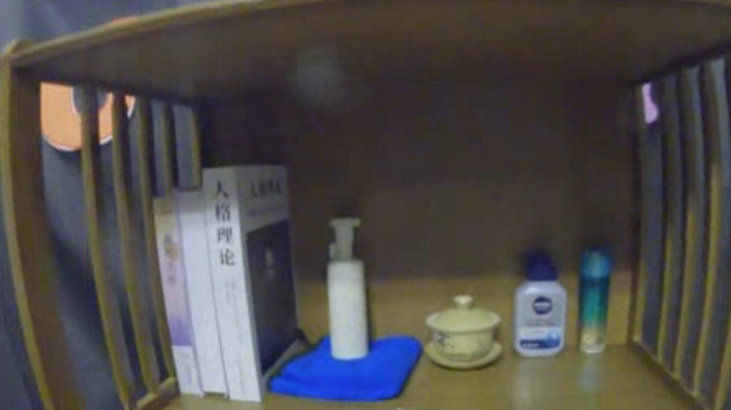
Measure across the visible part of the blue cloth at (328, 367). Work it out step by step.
Real span ≈ 13.8 cm
Edge pixels: (281, 367), (414, 367)
Span in the image = 414 − 281 = 133 px
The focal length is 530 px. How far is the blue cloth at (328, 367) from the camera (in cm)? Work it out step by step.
Depth = focal length × real span / span in the image = 530 × 13.8 / 133 = 55.0 cm
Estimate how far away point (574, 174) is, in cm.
56.9
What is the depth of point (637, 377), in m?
0.491
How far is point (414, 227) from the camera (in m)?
0.603
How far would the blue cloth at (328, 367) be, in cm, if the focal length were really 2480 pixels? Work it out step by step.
Depth = focal length × real span / span in the image = 2480 × 13.8 / 133 = 257.3 cm
